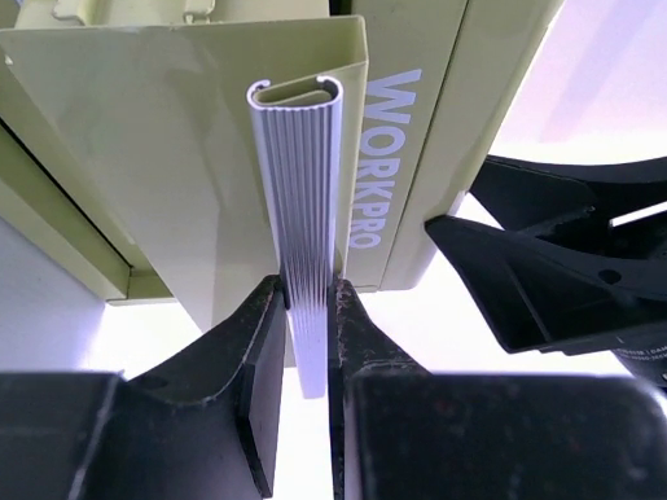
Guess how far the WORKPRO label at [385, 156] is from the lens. 0.191 metres
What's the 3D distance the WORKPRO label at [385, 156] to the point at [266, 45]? 0.111 metres
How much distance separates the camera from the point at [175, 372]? 0.079 metres
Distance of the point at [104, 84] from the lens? 0.093 metres
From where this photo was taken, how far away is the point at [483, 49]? 0.144 metres
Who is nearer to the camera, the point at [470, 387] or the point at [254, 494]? the point at [470, 387]
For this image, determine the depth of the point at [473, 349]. 0.694 metres
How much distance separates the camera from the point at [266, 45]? 0.083 metres
